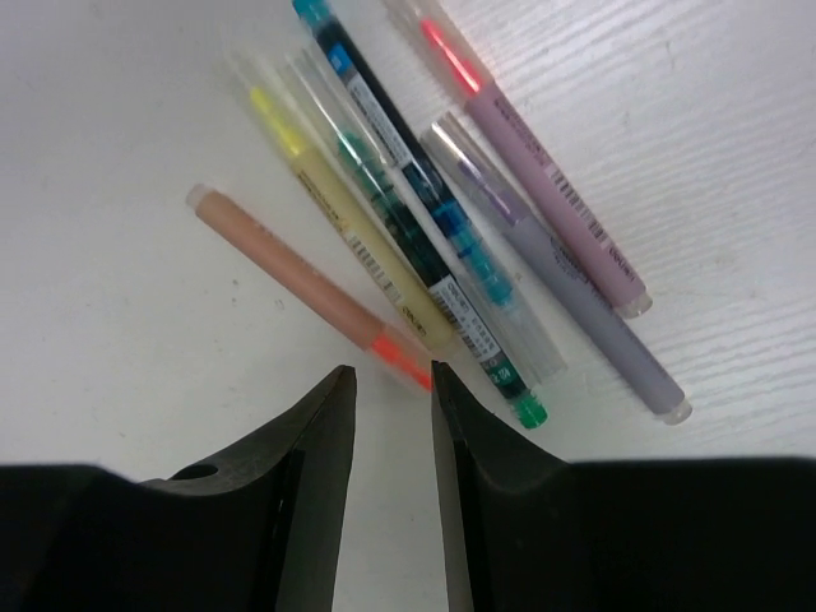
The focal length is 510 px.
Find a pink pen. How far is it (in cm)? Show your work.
Location: (429, 28)
Endpoints: (506, 162), (537, 139)
Span in pixels = sqrt((537 - 506)^2 + (162 - 139)^2) = 39 px
Actual span ≈ 1.1 cm
Depth = focal length * actual span / span in pixels = 510 * 1.1 / 39 = 14.4 cm
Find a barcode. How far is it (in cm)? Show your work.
Location: (358, 247)
Endpoints: (349, 235), (399, 302)
Span in pixels = sqrt((399 - 349)^2 + (302 - 235)^2) = 84 px
Actual span ≈ 2.8 cm
Depth = focal length * actual span / span in pixels = 510 * 2.8 / 84 = 17.0 cm
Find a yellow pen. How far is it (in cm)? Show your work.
Location: (301, 153)
Endpoints: (233, 56), (441, 345)
Span in pixels = sqrt((441 - 233)^2 + (345 - 56)^2) = 356 px
Actual span ≈ 11.9 cm
Depth = focal length * actual span / span in pixels = 510 * 11.9 / 356 = 17.0 cm
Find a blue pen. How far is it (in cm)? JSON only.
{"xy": [406, 153], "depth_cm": 15.4}
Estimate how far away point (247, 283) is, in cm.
18.6
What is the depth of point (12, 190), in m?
0.20
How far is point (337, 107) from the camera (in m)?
0.16
